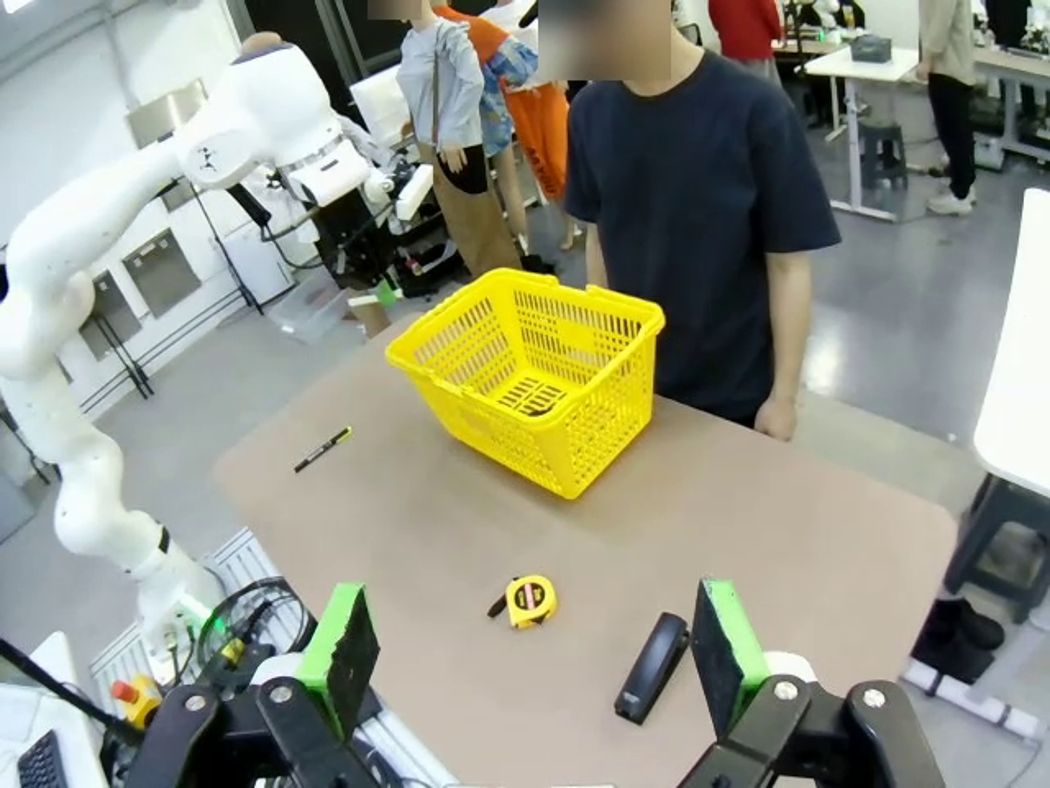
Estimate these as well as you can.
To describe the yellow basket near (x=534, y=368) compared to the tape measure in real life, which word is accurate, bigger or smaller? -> bigger
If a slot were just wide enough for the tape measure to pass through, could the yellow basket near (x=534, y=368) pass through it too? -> no
